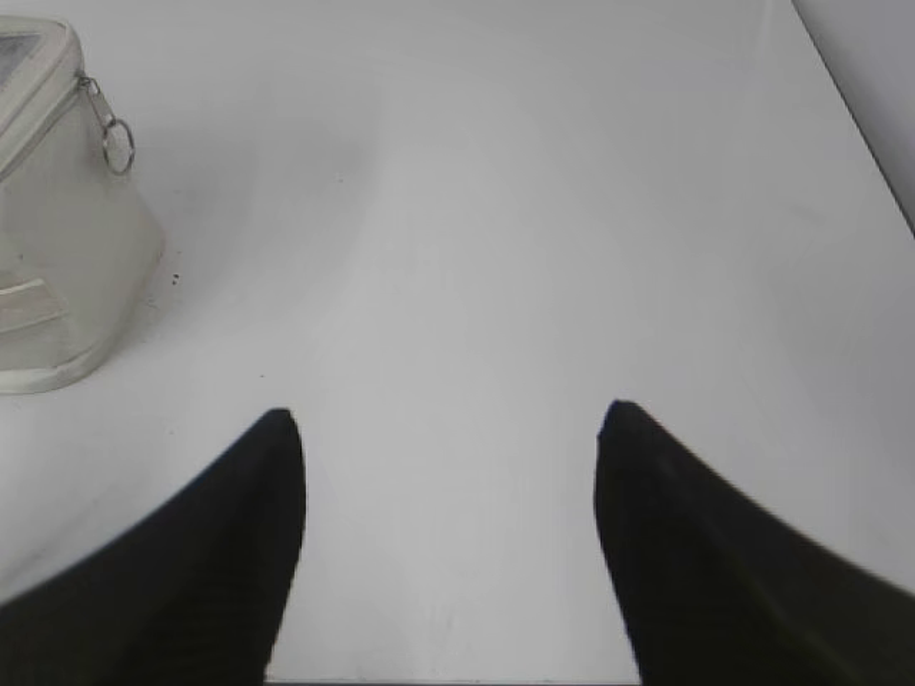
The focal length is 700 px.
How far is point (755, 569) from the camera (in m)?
0.07
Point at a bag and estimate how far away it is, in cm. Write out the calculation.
Location: (65, 257)
Edge pixels: (82, 52), (82, 378)
Span in pixels = 378 - 52 = 326 px
Physical span ≈ 16.2 cm
Depth = focal length · physical span / span in pixels = 700 · 16.2 / 326 = 34.8 cm
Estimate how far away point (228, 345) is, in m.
0.40
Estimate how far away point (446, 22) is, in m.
0.59
